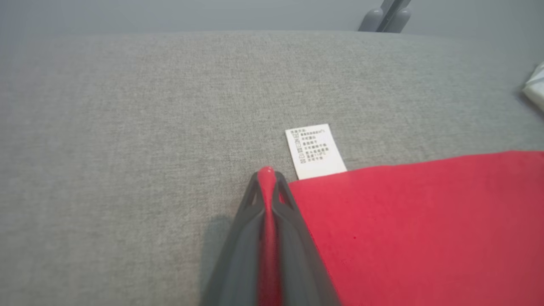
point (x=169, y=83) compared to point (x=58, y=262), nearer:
point (x=58, y=262)
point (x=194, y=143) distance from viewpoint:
107 millimetres
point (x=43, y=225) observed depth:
81 millimetres
